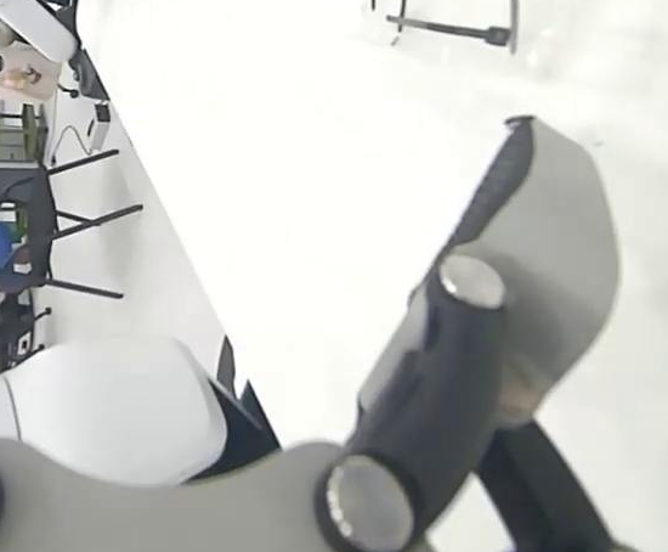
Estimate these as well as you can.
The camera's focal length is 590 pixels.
Between the point at (50, 196) and the point at (391, 214), the more distant from the lens is the point at (50, 196).
Measured from the camera, the point at (344, 347) is 11 in away.
Relative to the camera, the point at (385, 119) sits at a depth of 10 in.
Between the point at (237, 18) and the point at (247, 513), the one that comes first in depth is the point at (247, 513).
